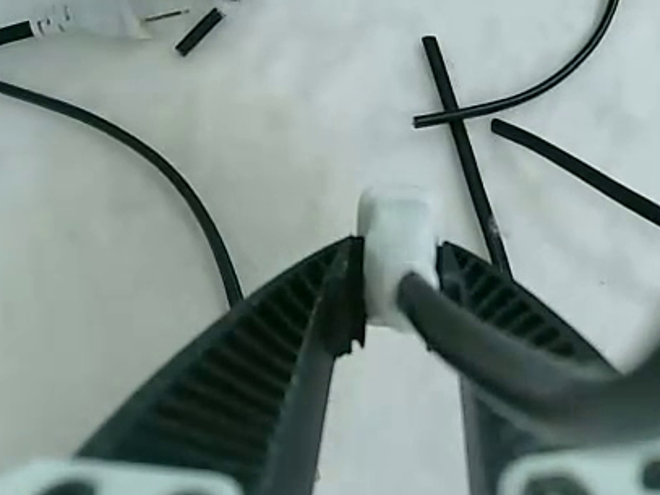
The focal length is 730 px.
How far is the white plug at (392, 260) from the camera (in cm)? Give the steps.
True size ≈ 1.2 cm
Opposite edges: (363, 262), (434, 259)
Apparent size = √((434 − 363)² + (262 − 259)²) = 71 px
Depth = focal length × true size ÷ apparent size = 730 × 1.2 ÷ 71 = 12.3 cm
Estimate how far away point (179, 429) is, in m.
0.082
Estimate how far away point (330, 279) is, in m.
0.112
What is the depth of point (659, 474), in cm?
7.5
